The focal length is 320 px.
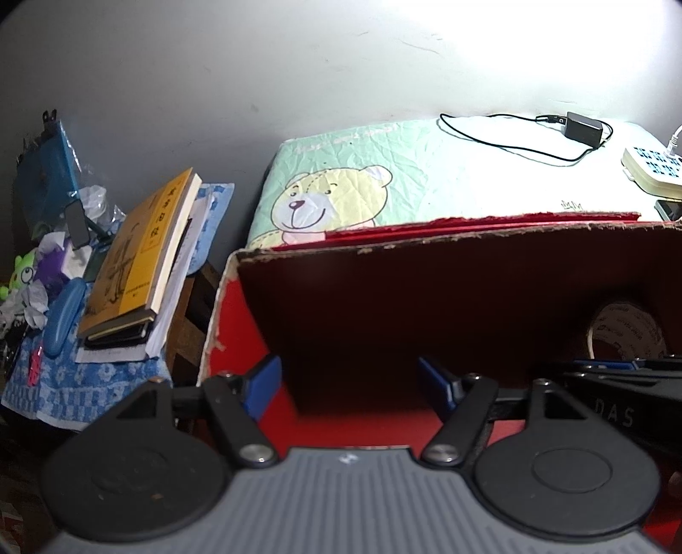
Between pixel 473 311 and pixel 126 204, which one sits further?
pixel 126 204

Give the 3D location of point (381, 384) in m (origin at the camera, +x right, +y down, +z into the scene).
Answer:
(0.021, 0.072, 0.227)

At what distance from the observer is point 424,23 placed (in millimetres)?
335

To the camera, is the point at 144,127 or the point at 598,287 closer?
the point at 598,287

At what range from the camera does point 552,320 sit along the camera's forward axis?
0.206 metres

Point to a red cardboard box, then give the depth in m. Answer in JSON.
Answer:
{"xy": [426, 243], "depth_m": 0.141}

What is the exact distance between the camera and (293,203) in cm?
38.6

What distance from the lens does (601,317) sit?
17.8 cm

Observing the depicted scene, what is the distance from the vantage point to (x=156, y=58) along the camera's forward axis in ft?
1.081

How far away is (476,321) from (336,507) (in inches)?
7.16

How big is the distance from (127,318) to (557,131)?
0.669 metres

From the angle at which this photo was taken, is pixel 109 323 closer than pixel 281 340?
No

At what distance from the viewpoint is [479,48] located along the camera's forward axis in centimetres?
35.9

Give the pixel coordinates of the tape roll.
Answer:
(626, 324)

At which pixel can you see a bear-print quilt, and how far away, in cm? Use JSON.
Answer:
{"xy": [333, 200], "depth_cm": 37.7}

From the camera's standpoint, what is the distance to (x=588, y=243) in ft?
0.449

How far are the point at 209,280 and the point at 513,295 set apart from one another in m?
0.504

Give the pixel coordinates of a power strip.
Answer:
[652, 165]

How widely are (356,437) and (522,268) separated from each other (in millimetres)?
156

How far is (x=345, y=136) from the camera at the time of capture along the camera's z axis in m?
0.464

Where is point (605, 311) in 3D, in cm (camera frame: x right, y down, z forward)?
(17.9, 1.7, 17.3)
